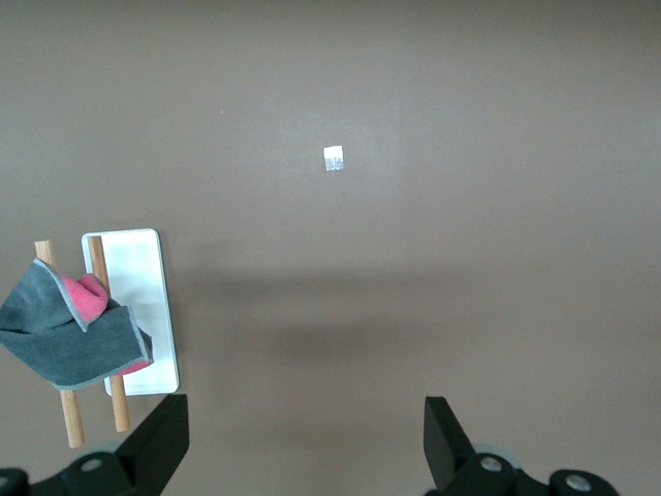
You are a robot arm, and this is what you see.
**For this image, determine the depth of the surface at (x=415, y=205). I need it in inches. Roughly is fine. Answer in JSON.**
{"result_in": 22}

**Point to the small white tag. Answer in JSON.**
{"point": [333, 158]}

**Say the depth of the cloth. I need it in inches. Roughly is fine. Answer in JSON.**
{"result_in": 17}

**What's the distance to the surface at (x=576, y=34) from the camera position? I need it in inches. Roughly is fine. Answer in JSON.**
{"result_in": 20}

